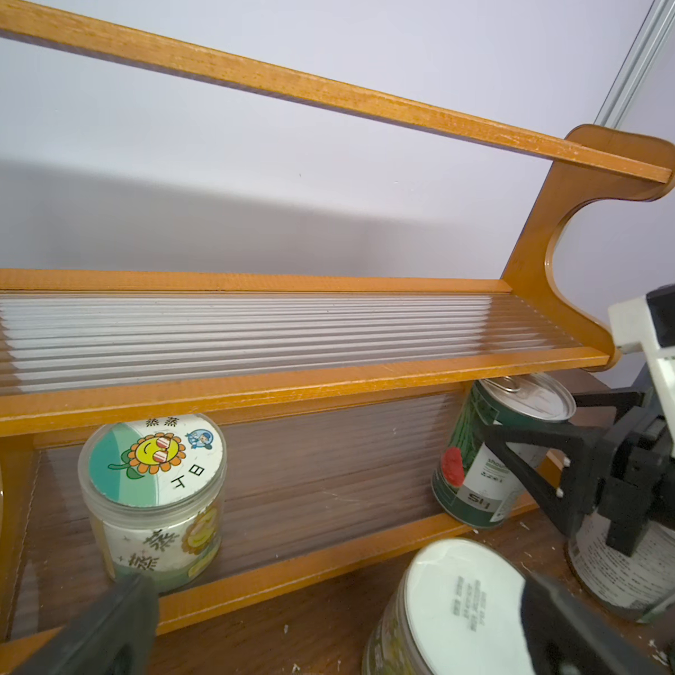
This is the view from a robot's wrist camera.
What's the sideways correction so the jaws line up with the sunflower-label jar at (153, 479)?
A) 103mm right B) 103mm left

B

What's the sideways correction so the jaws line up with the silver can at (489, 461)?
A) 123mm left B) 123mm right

B

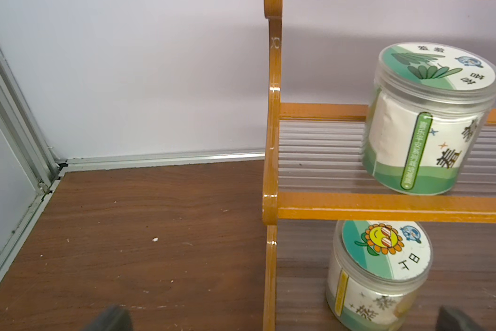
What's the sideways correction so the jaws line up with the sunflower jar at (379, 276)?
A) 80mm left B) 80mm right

B

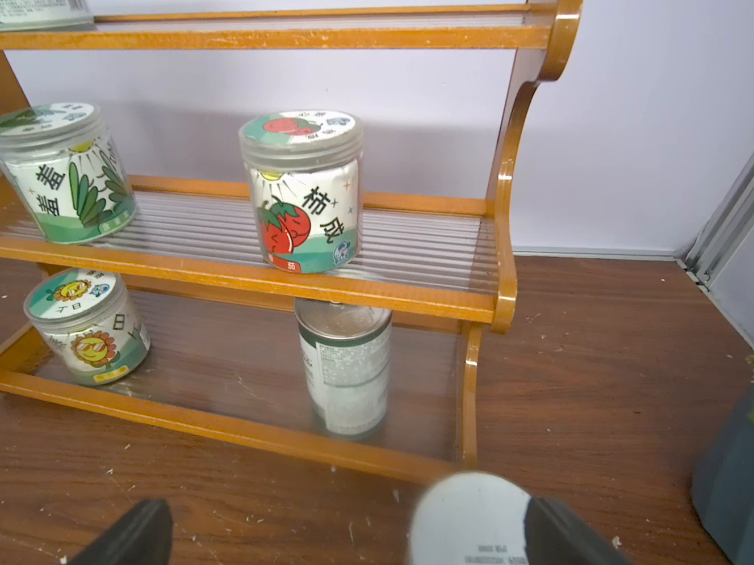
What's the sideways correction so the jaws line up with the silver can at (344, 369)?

8mm right

